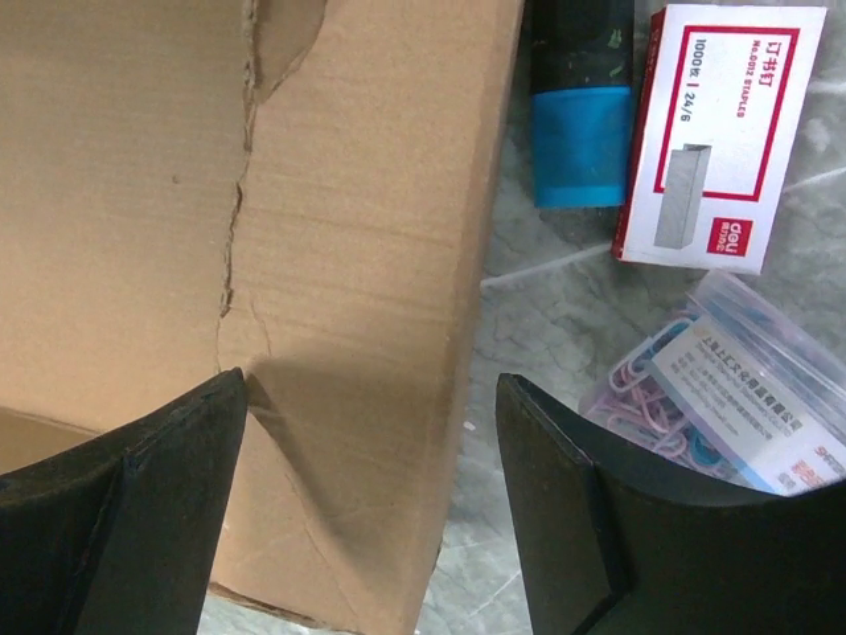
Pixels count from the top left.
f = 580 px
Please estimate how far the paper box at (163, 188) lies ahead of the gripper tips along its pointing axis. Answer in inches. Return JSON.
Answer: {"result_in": 3.3}
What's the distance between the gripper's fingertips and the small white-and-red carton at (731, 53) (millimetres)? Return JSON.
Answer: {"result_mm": 127}
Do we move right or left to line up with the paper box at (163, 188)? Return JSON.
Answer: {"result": "left"}
